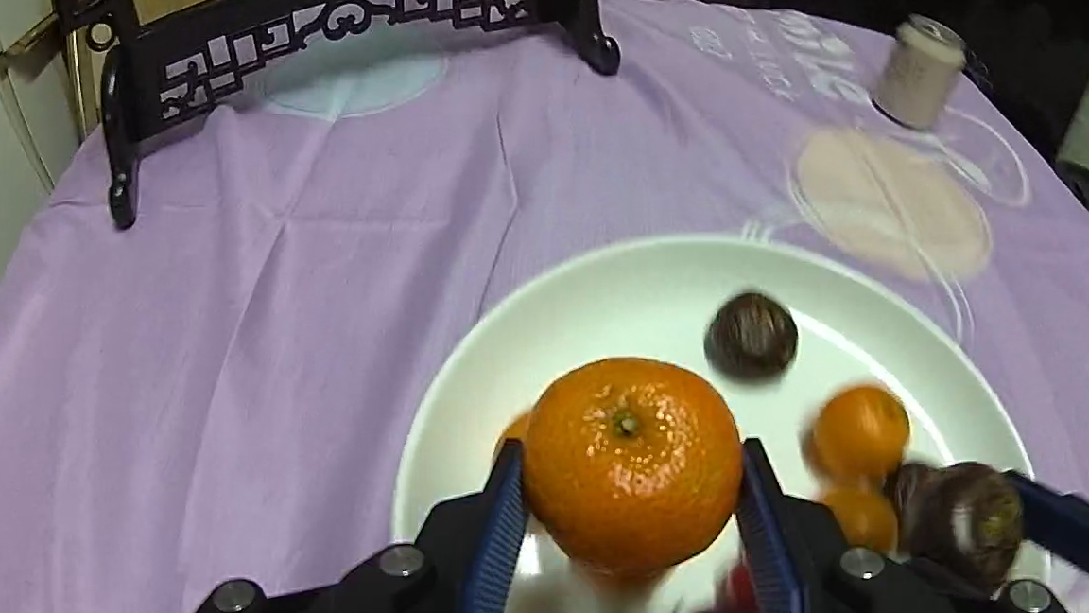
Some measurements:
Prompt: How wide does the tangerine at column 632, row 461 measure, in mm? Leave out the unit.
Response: 43

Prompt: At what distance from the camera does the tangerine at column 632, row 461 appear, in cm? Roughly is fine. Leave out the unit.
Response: 10

